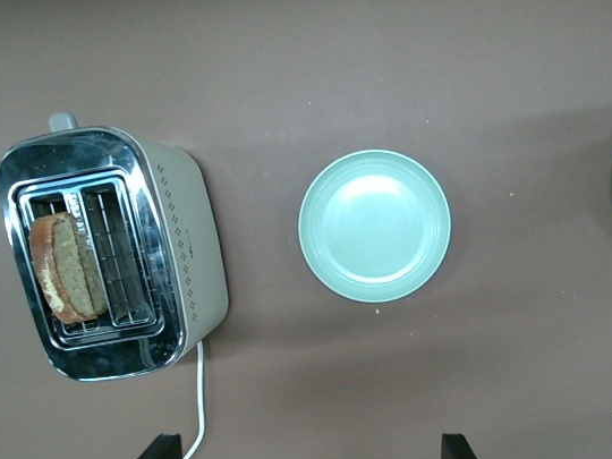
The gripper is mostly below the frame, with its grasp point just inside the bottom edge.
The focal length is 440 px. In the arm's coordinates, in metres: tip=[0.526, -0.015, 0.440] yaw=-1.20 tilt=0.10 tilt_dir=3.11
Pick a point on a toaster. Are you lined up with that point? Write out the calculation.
Toaster: pixel (190, 249)
Where the gripper would land: (346, 263)
Error right in the picture ~ -0.169 m
Error up in the picture ~ 0.035 m
Picture right, in the arm's axes = (cos(yaw), sin(yaw)) = (cos(-1.20), sin(-1.20)) = (0.362, -0.932)
Picture up, in the arm's axes = (-sin(yaw), cos(yaw)) = (0.932, 0.362)
Move = error right * picture right + error up * picture up = -0.169 * (0.362, -0.932) + 0.035 * (0.932, 0.362) = (-0.029, 0.170) m
New position = tip + move = (0.526, -0.015) + (-0.029, 0.170) = (0.497, 0.155) m
Distance to move = sqrt((-0.029)**2 + 0.170**2) = 0.172 m
Lined up (within 0.02 m)? 0.172 >= 0.02, so no
